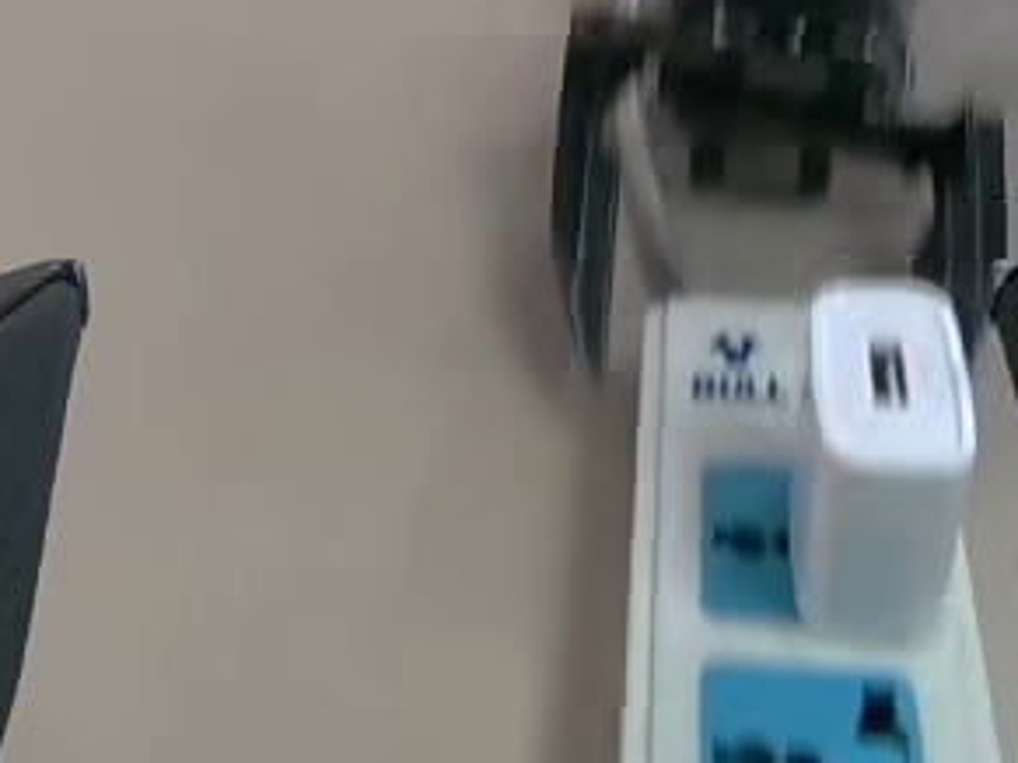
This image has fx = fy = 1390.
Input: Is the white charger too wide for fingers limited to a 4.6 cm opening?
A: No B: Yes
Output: A
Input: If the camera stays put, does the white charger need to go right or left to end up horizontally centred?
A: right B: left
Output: B
